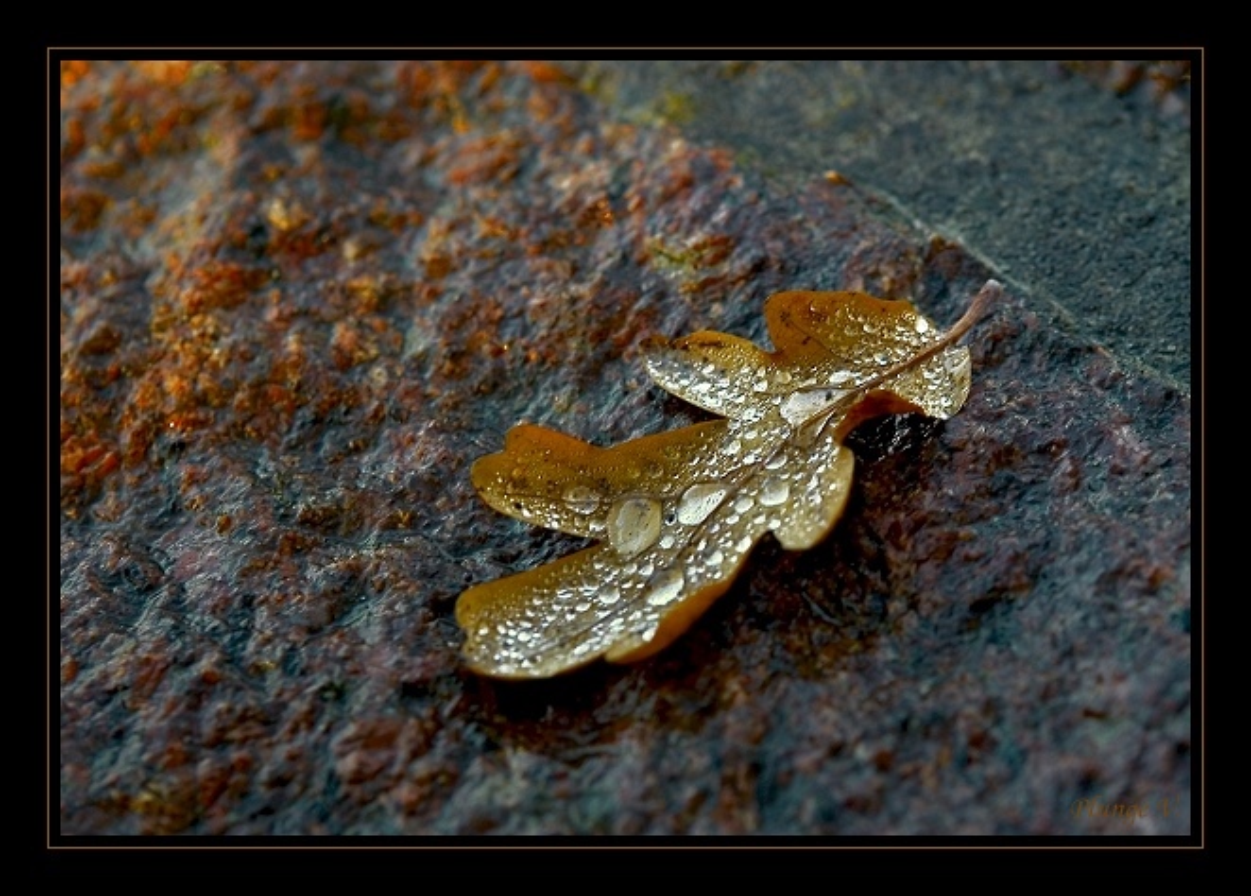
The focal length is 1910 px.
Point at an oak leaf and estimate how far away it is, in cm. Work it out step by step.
Location: (702, 477)
Endpoints: (463, 647), (993, 280)
Apparent size = √((993 - 463)² + (647 - 280)²) = 645 px
Physical size ≈ 6.5 cm
Depth = focal length · physical size / apparent size = 1910 · 6.5 / 645 = 19.2 cm
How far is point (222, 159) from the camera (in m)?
0.260
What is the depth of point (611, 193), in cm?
24.4
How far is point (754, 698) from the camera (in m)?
0.179
